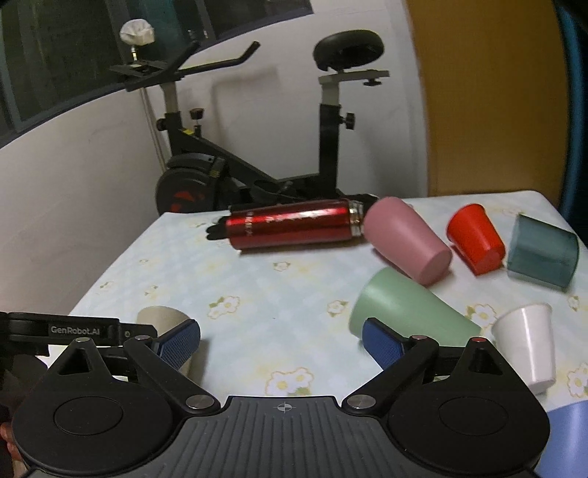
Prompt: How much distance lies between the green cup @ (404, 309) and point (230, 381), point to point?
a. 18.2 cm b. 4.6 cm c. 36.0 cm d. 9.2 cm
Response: a

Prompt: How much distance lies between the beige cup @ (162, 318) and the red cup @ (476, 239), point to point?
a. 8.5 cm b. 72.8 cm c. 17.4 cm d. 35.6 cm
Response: d

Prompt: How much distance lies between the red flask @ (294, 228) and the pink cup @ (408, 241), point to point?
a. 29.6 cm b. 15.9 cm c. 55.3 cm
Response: b

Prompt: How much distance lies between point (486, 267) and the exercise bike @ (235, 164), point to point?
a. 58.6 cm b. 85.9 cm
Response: b

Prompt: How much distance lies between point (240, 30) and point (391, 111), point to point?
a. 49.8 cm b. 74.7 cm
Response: b

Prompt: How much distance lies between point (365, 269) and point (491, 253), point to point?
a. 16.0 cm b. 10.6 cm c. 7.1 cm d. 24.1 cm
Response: a

